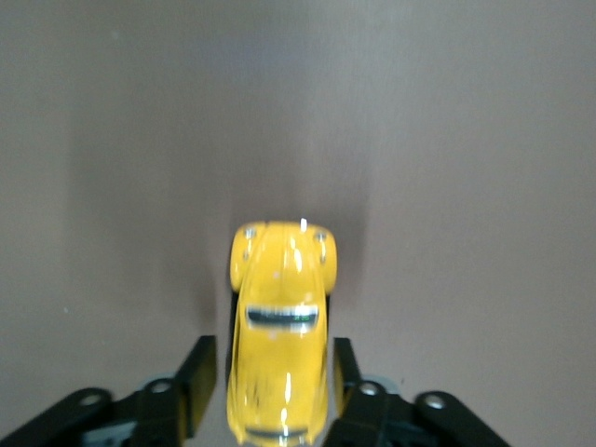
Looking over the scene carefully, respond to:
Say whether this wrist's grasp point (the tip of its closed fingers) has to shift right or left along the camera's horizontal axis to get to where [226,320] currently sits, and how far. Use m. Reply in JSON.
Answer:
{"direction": "left", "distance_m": 0.025}

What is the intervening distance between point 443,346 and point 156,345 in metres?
0.142

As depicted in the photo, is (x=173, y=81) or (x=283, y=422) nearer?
(x=283, y=422)

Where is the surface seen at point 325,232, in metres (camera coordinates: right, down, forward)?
(0.011, 0.003, 0.161)

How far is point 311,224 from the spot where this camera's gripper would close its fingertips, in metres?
0.063

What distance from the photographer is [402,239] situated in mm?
178

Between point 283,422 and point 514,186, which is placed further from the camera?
point 514,186

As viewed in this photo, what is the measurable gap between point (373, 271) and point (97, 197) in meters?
0.137

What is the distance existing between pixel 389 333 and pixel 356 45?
0.466 feet

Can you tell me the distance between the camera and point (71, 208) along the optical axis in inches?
6.63

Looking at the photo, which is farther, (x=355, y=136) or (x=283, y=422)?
(x=355, y=136)

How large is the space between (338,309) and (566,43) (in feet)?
0.573

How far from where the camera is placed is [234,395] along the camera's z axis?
13.8 cm

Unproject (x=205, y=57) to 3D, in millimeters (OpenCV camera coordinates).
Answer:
(-45, -79, 168)

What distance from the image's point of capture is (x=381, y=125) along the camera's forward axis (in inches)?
6.87

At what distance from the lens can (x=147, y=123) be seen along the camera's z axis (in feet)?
0.553

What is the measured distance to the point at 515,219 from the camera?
7.11 inches

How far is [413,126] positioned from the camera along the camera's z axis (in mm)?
176

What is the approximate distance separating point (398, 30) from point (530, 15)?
0.067 meters

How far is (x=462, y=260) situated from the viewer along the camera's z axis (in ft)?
0.590

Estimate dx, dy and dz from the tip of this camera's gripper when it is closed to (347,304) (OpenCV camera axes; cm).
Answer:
(3.4, -2.1, 1.4)

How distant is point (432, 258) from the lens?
0.179 m

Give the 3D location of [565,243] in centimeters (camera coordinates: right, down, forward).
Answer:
(13.6, 1.0, 18.2)

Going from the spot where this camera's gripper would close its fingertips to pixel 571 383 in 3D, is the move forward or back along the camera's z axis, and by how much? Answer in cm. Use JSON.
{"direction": "forward", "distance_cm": 2.2}

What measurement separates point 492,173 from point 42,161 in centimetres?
21.7
